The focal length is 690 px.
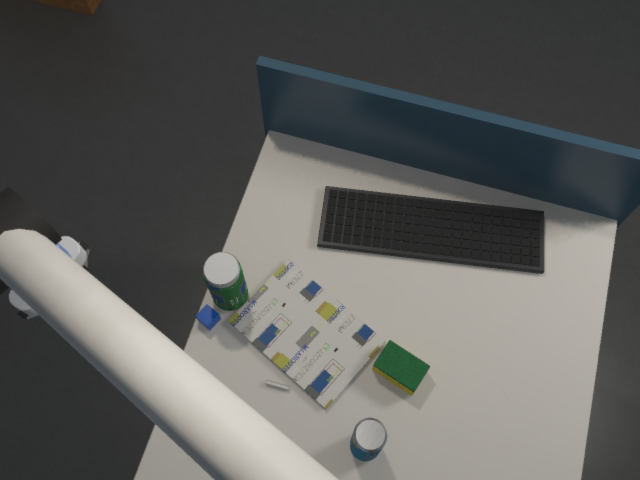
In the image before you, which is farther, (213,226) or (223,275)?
(213,226)

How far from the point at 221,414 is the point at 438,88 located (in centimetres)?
223.9

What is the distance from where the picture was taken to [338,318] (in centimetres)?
126.7

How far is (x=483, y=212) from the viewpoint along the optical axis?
1.347 m

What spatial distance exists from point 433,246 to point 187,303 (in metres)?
1.148

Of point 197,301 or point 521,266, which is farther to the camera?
point 197,301

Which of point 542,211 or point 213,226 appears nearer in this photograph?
point 542,211

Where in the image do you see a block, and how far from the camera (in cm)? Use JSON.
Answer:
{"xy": [208, 317], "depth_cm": 124.6}

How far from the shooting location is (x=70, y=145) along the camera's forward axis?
2483 millimetres

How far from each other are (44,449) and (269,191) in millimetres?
1227

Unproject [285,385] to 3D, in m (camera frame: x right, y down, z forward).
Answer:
(-0.061, 0.258, 1.220)

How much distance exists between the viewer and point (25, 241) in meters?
0.667

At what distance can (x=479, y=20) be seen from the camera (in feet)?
8.913

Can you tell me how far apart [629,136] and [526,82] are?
1.379 ft

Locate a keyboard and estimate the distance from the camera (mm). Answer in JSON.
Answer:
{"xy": [432, 229], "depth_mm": 1335}

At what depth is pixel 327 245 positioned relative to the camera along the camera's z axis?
1322mm

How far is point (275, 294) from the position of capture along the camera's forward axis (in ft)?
4.218

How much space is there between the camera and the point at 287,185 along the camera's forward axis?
1389 mm

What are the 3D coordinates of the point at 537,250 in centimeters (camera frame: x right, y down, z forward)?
(41.6, 2.0, 131.5)
